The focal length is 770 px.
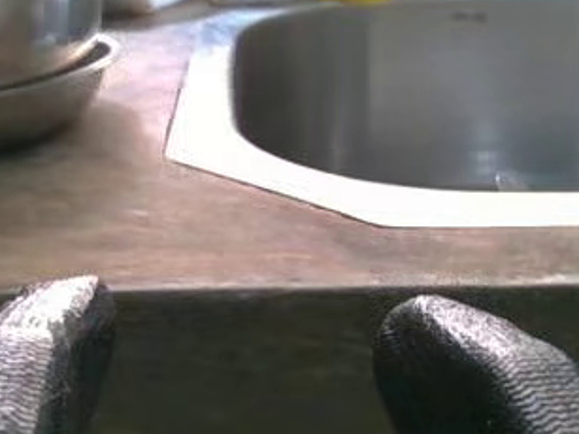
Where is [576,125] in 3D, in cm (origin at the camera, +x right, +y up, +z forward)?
(25.2, 8.1, 71.2)

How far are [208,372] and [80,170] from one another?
0.115 m

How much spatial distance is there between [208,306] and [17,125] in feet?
0.462

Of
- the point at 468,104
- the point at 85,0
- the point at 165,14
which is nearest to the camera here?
the point at 85,0

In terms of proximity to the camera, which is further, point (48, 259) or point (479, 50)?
point (479, 50)

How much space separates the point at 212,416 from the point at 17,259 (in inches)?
2.94

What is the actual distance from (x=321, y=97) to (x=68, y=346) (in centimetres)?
59.4

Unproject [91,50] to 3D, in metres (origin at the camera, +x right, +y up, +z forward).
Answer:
(-0.094, 0.079, 0.356)

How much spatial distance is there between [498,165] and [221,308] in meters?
0.567

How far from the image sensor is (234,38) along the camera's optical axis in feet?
1.758

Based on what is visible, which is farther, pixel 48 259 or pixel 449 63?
pixel 449 63

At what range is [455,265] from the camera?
219 mm

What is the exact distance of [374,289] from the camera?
0.208 meters

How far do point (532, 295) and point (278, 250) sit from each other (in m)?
0.070

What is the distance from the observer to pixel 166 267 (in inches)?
8.58

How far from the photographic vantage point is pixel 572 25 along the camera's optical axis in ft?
2.256

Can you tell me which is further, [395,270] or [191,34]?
[191,34]

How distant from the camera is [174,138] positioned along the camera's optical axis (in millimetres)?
328

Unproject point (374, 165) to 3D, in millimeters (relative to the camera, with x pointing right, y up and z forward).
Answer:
(75, 46, 703)

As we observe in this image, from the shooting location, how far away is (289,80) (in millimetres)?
627

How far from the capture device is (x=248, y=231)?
239 millimetres

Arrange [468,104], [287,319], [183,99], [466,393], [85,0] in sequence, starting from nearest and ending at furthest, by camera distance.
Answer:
[466,393]
[287,319]
[85,0]
[183,99]
[468,104]

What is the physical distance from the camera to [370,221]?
0.246 m
